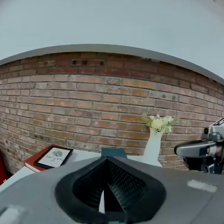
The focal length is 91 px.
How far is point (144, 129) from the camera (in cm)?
59.8
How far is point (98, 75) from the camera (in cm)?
57.8
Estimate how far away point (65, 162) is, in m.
0.422
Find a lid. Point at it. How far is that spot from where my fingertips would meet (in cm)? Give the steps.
Where the fingertips would meet: at (110, 154), depth ≈ 11.0 cm
Lid: at (114, 152), depth ≈ 53.3 cm
Ahead = object depth − fingertip depth = 53.3 − 11.0 = 42.3 cm
Right of the fingertips ≈ 5.5 cm
Down from the fingertips ≈ 19.1 cm
Distance = √(ahead² + right² + down²) = √(42.3² + 5.5² + 19.1²) = 46.7 cm
